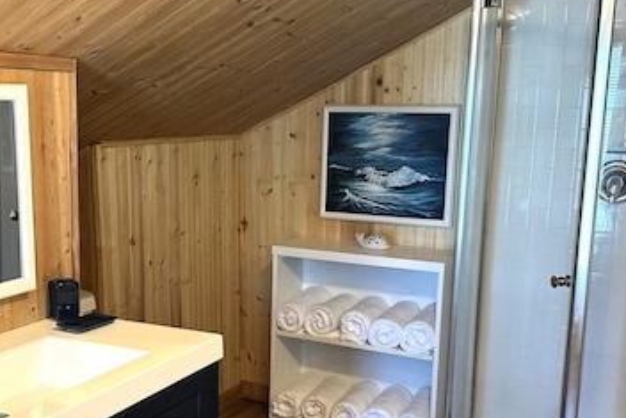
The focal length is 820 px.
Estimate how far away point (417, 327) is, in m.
3.31
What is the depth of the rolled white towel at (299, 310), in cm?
360.7
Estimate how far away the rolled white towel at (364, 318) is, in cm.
343.4
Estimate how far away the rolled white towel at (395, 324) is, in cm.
336.9
